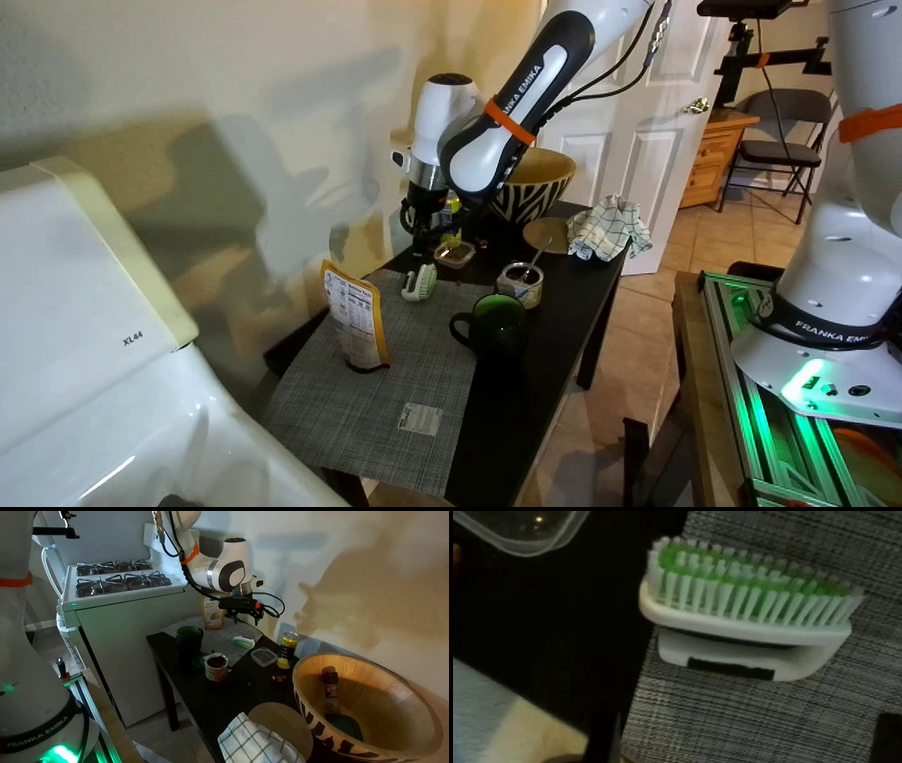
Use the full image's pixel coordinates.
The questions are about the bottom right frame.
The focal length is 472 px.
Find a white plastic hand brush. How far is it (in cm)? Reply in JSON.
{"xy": [749, 606], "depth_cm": 21.6}
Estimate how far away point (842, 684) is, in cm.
27.2
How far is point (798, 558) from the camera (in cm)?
23.6
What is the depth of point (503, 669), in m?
0.298
